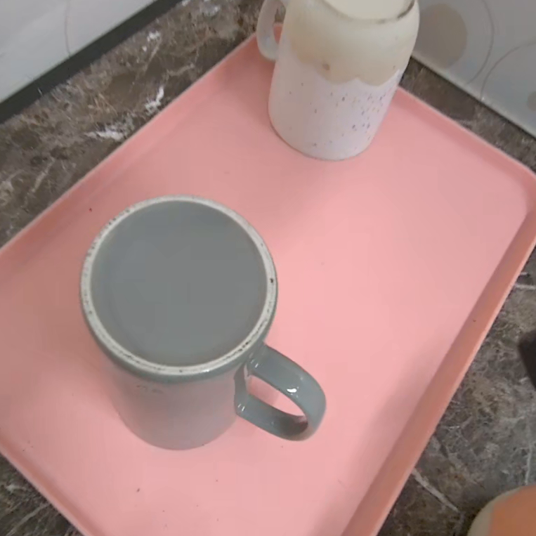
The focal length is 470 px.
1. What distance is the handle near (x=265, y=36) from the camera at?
38.4 centimetres.
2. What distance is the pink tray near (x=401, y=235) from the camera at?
34.1 centimetres.
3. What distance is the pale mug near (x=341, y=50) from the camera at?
29.0 centimetres.
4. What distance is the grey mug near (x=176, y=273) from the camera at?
18.5 centimetres.
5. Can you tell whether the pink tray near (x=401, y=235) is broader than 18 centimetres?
Yes.
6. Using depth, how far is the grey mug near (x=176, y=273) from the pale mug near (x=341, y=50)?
19.5 centimetres.
